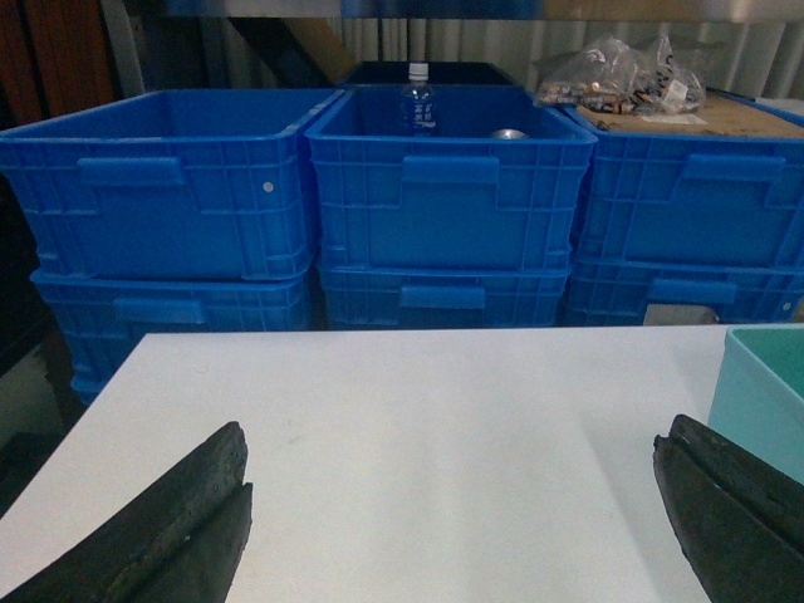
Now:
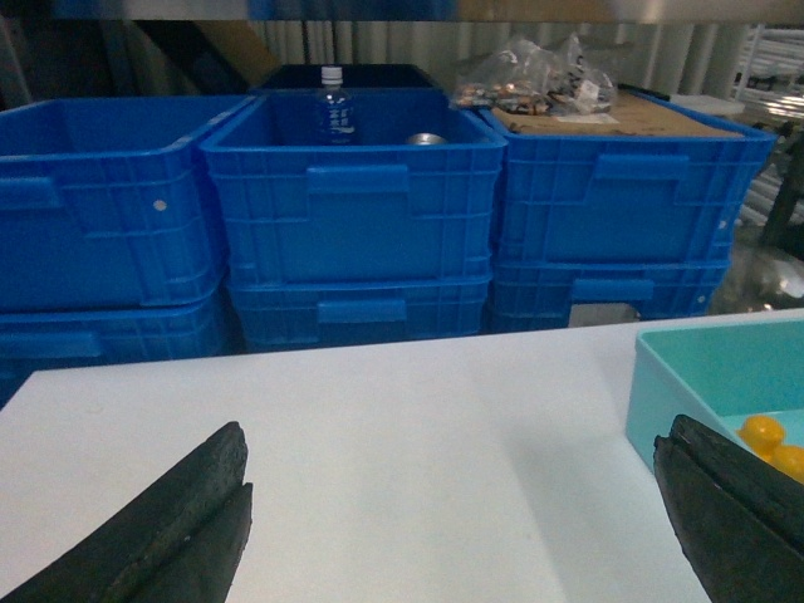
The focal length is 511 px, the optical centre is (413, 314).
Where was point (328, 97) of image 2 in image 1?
[413, 92]
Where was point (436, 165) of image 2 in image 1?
[526, 158]
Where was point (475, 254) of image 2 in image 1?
[556, 248]
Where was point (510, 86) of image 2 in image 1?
[596, 84]
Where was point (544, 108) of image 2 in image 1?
[630, 107]
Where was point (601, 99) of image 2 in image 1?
[688, 100]
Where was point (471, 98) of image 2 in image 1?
[556, 96]
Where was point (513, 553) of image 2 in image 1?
[595, 530]
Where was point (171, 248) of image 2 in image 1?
[274, 227]
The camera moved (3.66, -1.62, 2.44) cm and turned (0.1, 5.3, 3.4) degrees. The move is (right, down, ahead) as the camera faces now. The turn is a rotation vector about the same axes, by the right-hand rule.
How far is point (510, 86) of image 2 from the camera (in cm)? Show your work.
Same point in image 1: (596, 84)
Lens distortion: small
Corrected for the turn = (596, 84) rotated by (-0.1, -5.3, -3.4) degrees = (531, 82)
Disparity in x = 531 - 510 = 21 px
Pixels from centre = 531 - 413 = 118 px
Depth = (focal length × move right - pixels from centre × move ahead) / disparity = (511 × 3.66 - 118 × 2.44) / 21 = (1870.26 - 287.92) / 21 = 1582.34 / 21 = 75.3 cm
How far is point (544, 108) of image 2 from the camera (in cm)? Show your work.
Same point in image 1: (630, 107)
Lens distortion: small
Corrected for the turn = (630, 107) rotated by (-0.1, -5.3, -3.4) degrees = (564, 104)
Disparity in x = 564 - 544 = 20 px
Pixels from centre = 564 - 413 = 151 px
Depth = (focal length × move right - pixels from centre × move ahead) / disparity = (511 × 3.66 - 151 × 2.44) / 20 = (1870.26 - 368.44) / 20 = 1501.82 / 20 = 75.1 cm
